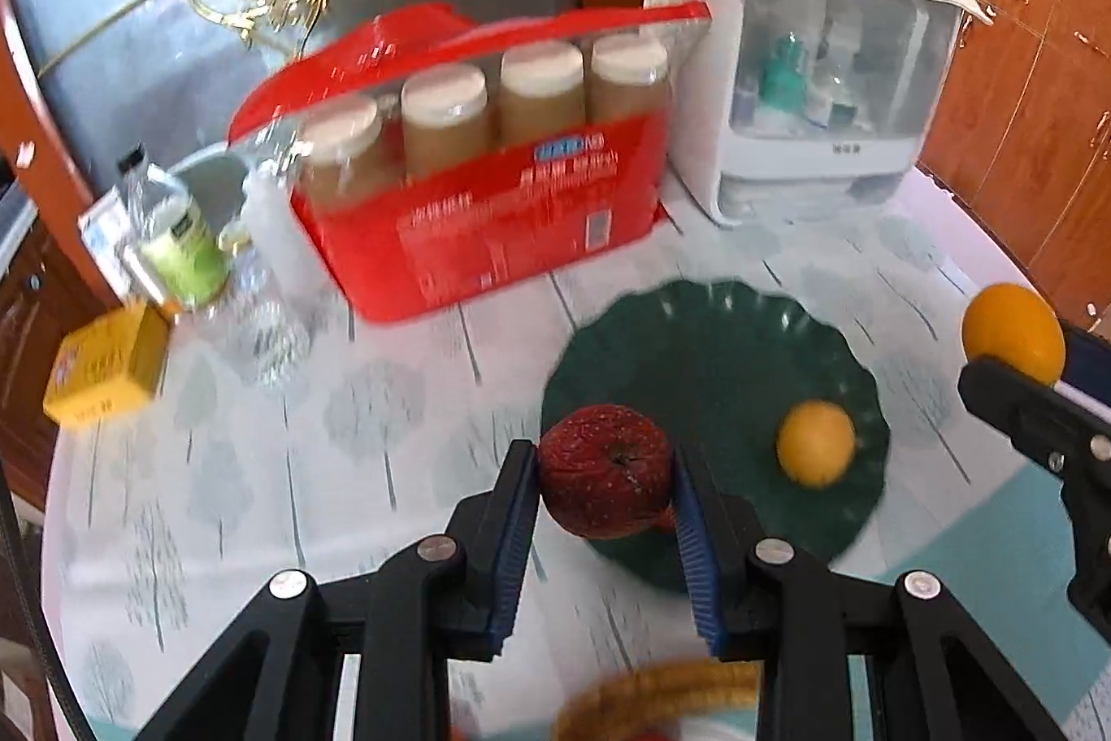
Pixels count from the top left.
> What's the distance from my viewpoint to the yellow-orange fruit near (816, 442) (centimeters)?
I'd say 28.4 centimeters.
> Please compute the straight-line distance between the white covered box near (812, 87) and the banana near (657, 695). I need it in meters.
Close to 0.461 meters.
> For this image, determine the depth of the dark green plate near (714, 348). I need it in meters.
Depth: 0.372 meters.
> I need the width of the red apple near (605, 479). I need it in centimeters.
It measures about 3.1 centimeters.
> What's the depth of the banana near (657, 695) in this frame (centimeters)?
About 20.9 centimeters.
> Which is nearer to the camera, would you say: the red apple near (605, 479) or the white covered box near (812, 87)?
I'd say the red apple.
